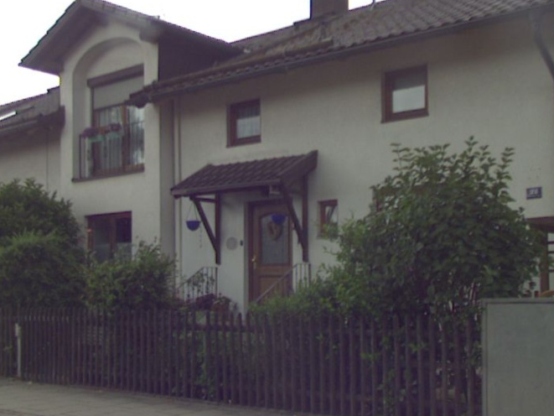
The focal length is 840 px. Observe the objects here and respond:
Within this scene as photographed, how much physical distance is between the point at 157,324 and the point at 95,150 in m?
8.53

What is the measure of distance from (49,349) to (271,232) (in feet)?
16.2

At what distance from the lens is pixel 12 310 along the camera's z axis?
1194cm

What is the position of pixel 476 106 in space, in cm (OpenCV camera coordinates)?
(282, -139, 1243)

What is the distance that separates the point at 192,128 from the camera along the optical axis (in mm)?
15790

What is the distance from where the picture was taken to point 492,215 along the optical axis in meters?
7.96

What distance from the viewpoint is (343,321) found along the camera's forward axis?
8427 millimetres

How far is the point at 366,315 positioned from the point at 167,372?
282 cm

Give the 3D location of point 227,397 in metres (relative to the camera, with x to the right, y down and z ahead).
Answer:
(-0.59, 2.20, 9.84)

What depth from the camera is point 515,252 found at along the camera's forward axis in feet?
26.1

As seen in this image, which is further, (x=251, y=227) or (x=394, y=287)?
(x=251, y=227)

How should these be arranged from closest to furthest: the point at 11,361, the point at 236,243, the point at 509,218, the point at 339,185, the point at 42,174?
the point at 509,218, the point at 11,361, the point at 339,185, the point at 236,243, the point at 42,174

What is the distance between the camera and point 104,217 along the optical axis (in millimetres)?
16747

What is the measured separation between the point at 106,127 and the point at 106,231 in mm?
2150

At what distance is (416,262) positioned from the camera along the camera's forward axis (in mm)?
7842

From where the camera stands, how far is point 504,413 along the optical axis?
730 centimetres

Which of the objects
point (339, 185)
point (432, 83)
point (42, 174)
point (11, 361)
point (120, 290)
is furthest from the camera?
point (42, 174)

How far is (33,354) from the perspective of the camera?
12215mm

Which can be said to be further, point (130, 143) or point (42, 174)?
point (42, 174)

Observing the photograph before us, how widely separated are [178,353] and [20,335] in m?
2.77

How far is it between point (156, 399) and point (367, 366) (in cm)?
260

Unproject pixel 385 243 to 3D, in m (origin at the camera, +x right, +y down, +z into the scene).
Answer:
(1.07, 0.35, 8.55)

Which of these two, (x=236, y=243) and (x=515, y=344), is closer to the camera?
(x=515, y=344)
